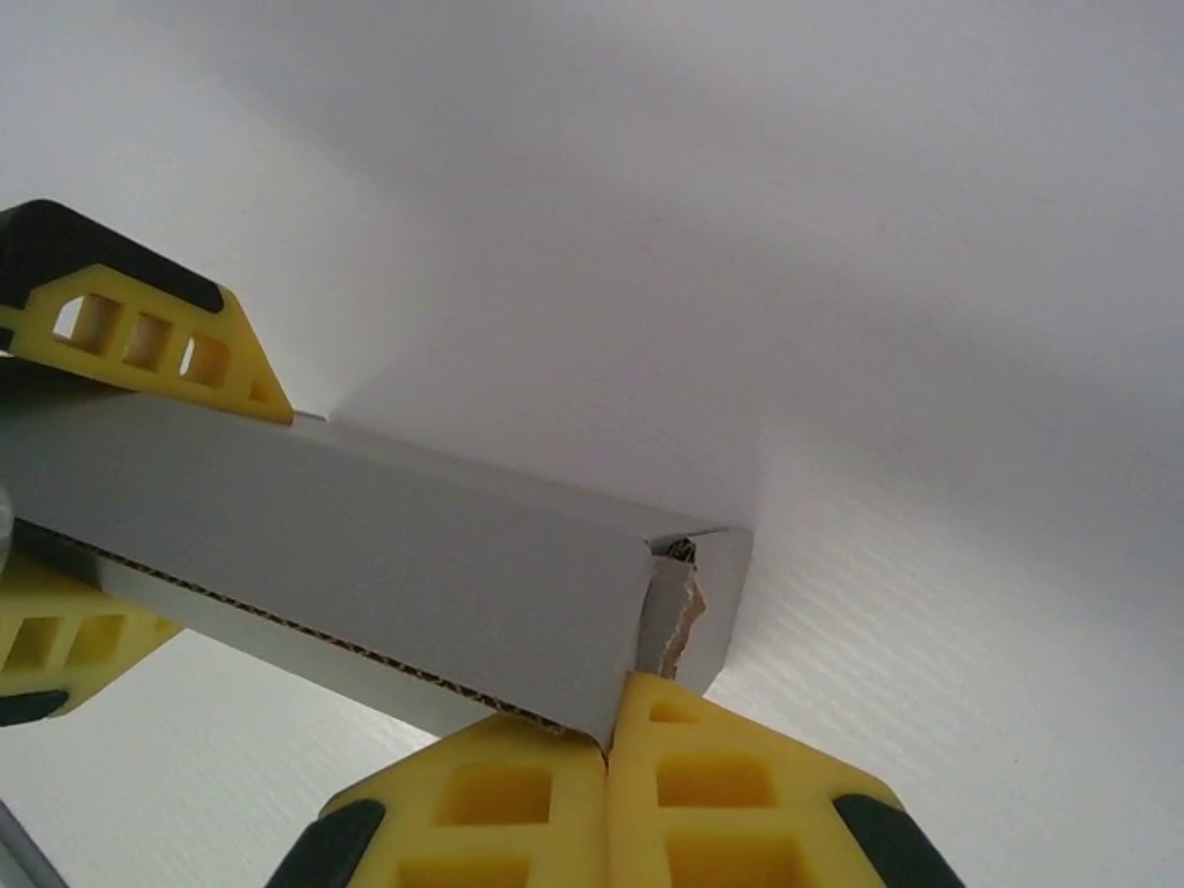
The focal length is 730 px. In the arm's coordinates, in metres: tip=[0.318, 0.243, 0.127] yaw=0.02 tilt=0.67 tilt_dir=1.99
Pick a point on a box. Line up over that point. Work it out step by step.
Box: at (372, 557)
Going straight down, the gripper lands at: (712, 635)
Offset right in the picture ≈ -0.026 m
Offset up in the picture ≈ 0.021 m
Picture right, in the arm's axes = (cos(yaw), sin(yaw)) = (cos(0.02), sin(0.02)) = (1.000, 0.020)
Picture up, in the arm's axes = (-sin(yaw), cos(yaw)) = (-0.020, 1.000)
Move = offset right · picture right + offset up · picture up = -0.026 · (1.000, 0.020) + 0.021 · (-0.020, 1.000) = (-0.026, 0.020) m
New position = tip + move = (0.318, 0.243) + (-0.026, 0.020) = (0.292, 0.263) m
Length of the move = √((-0.026)² + 0.020²) = 0.033 m
Lined up before the move (within 0.02 m)? 0.033 ≥ 0.02, so no
